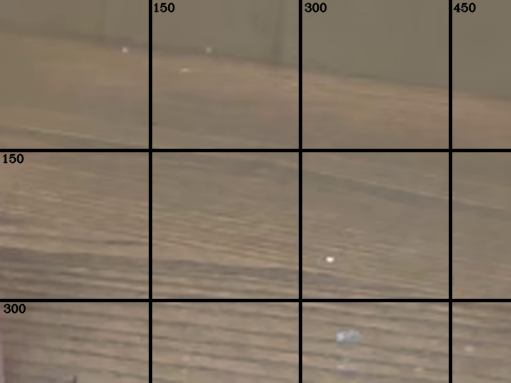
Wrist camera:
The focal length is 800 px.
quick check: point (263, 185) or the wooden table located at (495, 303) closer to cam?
The wooden table located at (495, 303).
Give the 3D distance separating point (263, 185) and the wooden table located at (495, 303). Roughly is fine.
6 inches.
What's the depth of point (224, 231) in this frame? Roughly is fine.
17 inches.
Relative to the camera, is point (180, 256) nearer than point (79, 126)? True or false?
True.
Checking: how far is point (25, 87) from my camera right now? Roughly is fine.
23 inches.
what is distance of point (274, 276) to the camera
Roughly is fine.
16 inches.
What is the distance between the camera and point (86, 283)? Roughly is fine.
16 inches.
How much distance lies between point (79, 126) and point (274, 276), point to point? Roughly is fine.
8 inches.
